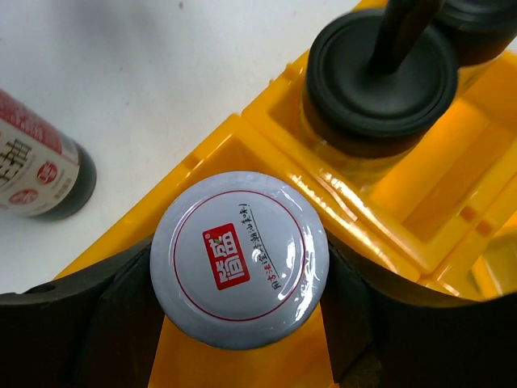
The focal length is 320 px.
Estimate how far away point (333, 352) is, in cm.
10.9
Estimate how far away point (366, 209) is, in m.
0.147
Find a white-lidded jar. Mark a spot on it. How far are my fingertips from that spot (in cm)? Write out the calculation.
Where the fingertips would meet: at (245, 234), depth ≈ 14.9 cm
White-lidded jar: at (239, 250), depth ≈ 10.1 cm
Ahead = object depth - fingertip depth = 10.1 - 14.9 = -4.8 cm
Right of the fingertips ≈ 0.0 cm
Down from the fingertips ≈ 0.0 cm
Distance = sqrt(ahead^2 + right^2 + down^2) = sqrt((-4.8)^2 + 0.0^2 + 0.0^2) = 4.8 cm
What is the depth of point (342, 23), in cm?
13.3
